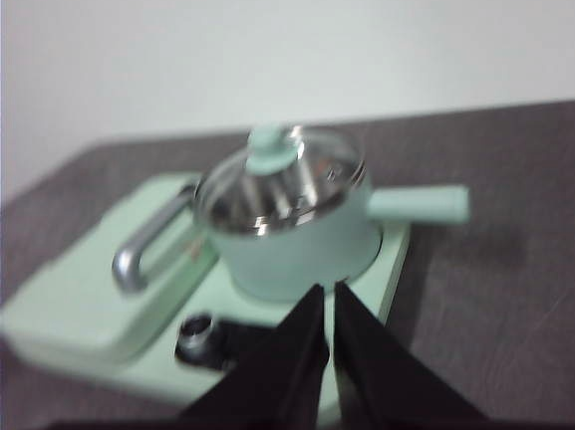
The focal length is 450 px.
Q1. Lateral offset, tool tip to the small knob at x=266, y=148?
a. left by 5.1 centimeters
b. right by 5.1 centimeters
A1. a

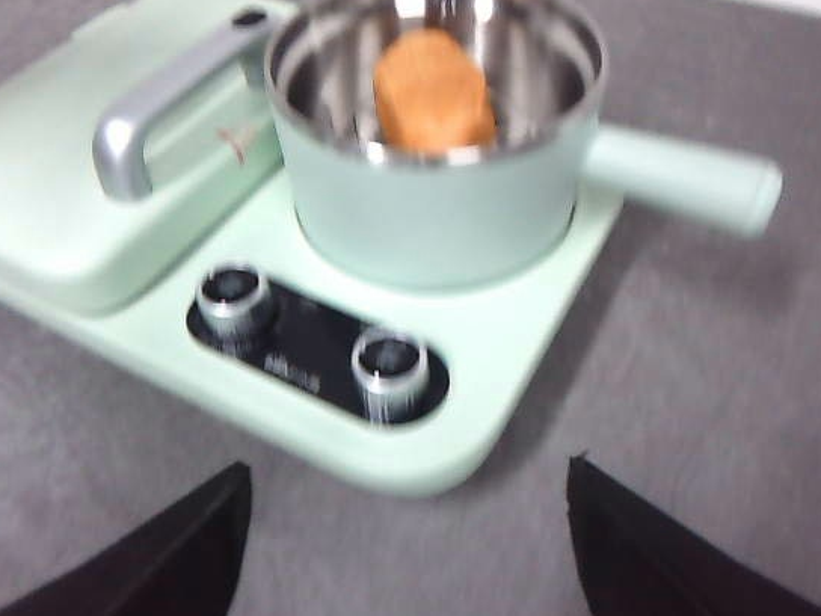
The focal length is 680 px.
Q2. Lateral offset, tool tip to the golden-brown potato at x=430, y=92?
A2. Right by 1.1 centimeters

